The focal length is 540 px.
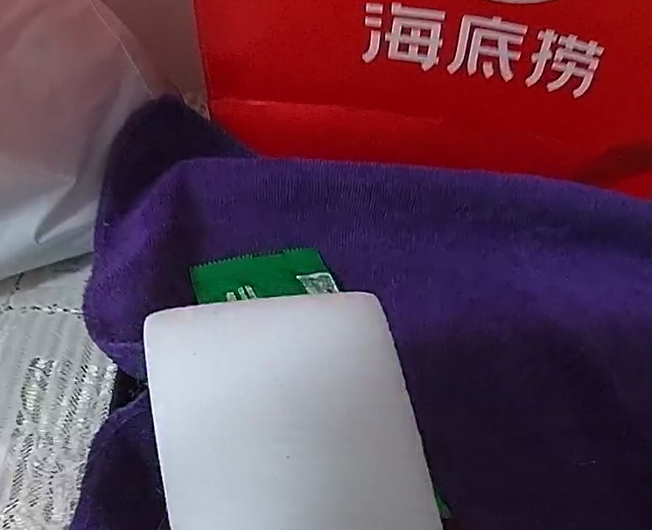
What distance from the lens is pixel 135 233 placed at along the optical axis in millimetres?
196

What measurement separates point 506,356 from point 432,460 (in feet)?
0.185

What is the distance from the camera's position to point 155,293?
0.593 ft

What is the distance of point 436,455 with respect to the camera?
175 mm

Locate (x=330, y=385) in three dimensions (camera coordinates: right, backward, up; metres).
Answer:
(0.001, -0.100, -0.023)

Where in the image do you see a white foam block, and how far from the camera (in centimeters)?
(290, 512), 8.5 centimeters

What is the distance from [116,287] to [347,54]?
12.6 cm

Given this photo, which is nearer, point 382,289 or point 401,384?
point 401,384

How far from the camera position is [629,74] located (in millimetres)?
195

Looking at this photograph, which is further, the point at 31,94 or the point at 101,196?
the point at 101,196

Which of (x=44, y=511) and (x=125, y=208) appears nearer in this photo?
(x=44, y=511)

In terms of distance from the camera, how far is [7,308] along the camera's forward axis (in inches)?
8.30

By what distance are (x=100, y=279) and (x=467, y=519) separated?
15.3 centimetres

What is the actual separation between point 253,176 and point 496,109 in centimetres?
10.6

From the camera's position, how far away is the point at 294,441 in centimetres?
9.2

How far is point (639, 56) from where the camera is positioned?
0.188 meters

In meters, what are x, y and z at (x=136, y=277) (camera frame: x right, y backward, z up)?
(-0.066, -0.180, -0.002)

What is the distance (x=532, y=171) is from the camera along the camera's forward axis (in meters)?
0.238

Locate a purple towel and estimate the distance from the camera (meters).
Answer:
(582, 330), 0.215 meters
